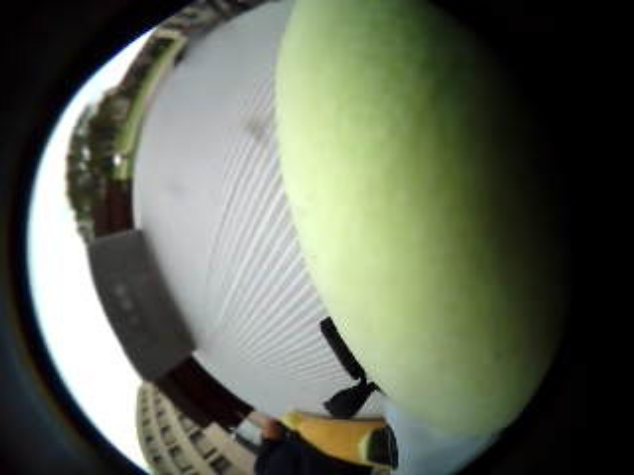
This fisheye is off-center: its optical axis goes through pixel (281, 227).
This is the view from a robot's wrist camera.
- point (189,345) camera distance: 24.1 centimetres
